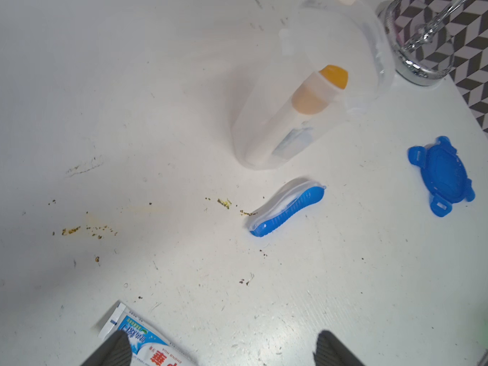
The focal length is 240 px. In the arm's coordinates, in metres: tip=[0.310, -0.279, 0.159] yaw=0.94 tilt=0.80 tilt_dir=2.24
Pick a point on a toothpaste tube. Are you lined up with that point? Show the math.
Toothpaste tube: at (153, 350)
Spot straight below the gripper: (172, 304)
Gap right in the image ~ -0.016 m
Gap up in the image ~ -0.033 m
Image right, in the arm's axes = (cos(yaw), sin(yaw)) = (cos(0.94), sin(0.94)) = (0.590, 0.808)
Image up, in the arm's axes = (-sin(yaw), cos(yaw)) = (-0.808, 0.590)
Move = gap right * image right + gap up * image up = -0.016 * (0.590, 0.808) + (-0.033) * (-0.808, 0.590) = (0.017, -0.032) m
Goal = tip + move = (0.310, -0.279) + (0.017, -0.032) = (0.327, -0.311) m
Length of the move = sqrt(0.017**2 + (-0.032)**2) = 0.036 m
Lined up (within 0.02 m)? 0.036 >= 0.02, so no
